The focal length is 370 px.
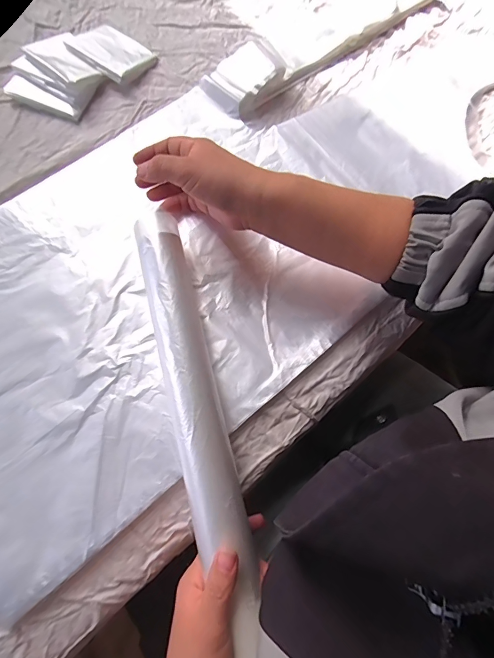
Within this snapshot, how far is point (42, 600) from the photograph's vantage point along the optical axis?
281 millimetres

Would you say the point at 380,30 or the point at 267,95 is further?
the point at 380,30

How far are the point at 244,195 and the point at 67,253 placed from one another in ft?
0.60

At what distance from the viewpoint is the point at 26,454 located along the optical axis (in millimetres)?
306

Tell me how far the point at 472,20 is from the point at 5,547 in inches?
29.91

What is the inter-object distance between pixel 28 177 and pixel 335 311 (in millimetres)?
342

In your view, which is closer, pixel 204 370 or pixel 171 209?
pixel 204 370

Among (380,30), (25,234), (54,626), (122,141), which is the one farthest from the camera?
(380,30)

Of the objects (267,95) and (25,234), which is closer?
(25,234)

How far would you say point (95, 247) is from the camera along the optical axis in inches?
14.15

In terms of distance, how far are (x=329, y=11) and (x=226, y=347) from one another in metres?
0.45

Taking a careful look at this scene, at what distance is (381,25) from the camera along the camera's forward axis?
1.518 ft

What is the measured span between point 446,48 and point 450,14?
0.06 meters

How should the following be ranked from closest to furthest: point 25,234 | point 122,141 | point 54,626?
point 54,626
point 25,234
point 122,141

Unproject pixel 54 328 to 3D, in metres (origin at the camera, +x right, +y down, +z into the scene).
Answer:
(-0.174, 0.000, 0.336)

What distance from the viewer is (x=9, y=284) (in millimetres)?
346

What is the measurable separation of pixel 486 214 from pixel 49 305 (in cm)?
35.7

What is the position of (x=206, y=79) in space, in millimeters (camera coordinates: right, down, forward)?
(-45, -277, 413)

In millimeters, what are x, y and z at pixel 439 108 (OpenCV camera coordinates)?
(219, -251, 427)

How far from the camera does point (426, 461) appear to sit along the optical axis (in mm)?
137

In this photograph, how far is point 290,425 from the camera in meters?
0.34

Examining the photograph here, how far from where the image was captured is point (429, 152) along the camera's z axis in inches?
16.18

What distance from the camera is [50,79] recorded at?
40.5cm
